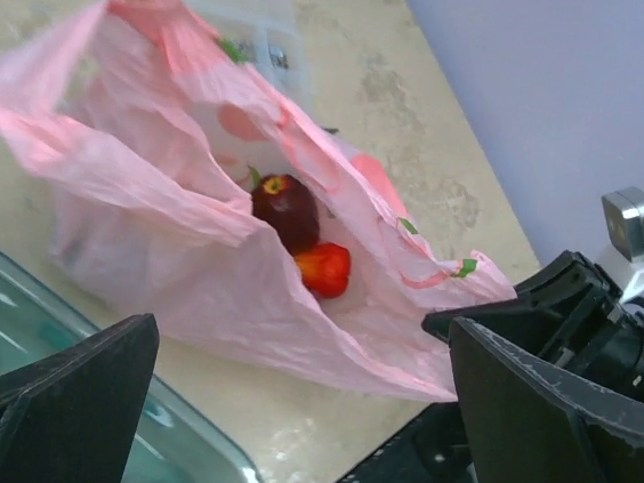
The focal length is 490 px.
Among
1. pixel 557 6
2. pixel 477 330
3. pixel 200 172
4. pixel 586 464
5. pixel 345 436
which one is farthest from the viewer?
pixel 557 6

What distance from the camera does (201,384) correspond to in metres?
0.465

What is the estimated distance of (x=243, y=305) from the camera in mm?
355

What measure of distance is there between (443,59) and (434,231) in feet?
1.035

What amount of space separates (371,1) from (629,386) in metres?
0.646

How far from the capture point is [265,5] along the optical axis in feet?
2.099

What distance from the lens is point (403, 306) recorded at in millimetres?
398

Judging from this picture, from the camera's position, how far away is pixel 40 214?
0.437m

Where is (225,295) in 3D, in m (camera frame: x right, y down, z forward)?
(-0.070, 0.039, 0.355)

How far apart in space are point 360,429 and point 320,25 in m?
0.528

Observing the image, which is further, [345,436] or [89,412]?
[345,436]

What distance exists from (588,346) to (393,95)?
0.491 m

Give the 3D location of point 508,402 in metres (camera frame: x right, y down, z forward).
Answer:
(0.039, 0.033, 0.101)

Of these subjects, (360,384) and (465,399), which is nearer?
(465,399)

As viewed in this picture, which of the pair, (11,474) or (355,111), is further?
(355,111)

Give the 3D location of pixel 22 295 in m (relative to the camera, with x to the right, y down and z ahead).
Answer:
(-0.211, 0.038, 0.344)

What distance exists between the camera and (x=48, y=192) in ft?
1.462

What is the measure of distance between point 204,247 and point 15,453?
0.254m

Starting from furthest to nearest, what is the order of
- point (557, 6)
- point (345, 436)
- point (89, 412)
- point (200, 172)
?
1. point (557, 6)
2. point (345, 436)
3. point (200, 172)
4. point (89, 412)

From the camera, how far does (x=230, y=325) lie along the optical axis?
1.224 feet

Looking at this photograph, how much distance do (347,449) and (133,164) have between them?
39.4 centimetres

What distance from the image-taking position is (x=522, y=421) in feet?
0.308

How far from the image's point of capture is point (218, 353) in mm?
402
